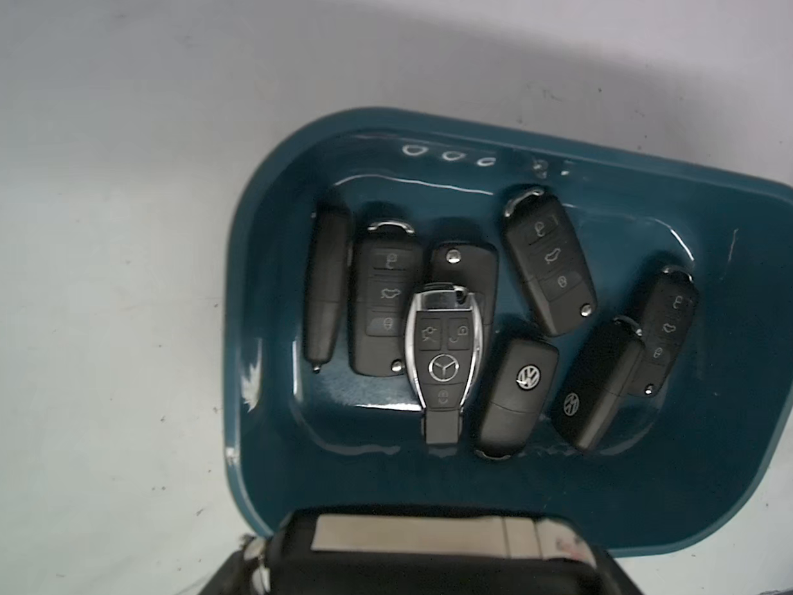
Input: Can u tell how long the black flip key @ (515, 397) is
A. 35 millimeters
B. 63 millimeters
C. 112 millimeters
D. 200 millimeters
Output: B
Input: Jaw opening for the black car key @ (541, 239)?
A. 19 millimeters
B. 54 millimeters
C. 32 millimeters
Output: C
Input: If you measured the black car key @ (541, 239) with a tape, what would you get along its longest side?
A. 111 millimeters
B. 67 millimeters
Output: B
Input: Tell me how wide the black flip key @ (515, 397) is.
A. 15 millimeters
B. 135 millimeters
C. 32 millimeters
D. 66 millimeters
Output: C
Input: depth of the black flip key @ (515, 397)
A. 329 millimeters
B. 145 millimeters
C. 96 millimeters
D. 219 millimeters
Output: D
Input: How far off is the black car key @ (541, 239) from whoever took this picture?
A. 196 millimeters
B. 283 millimeters
C. 409 millimeters
Output: A
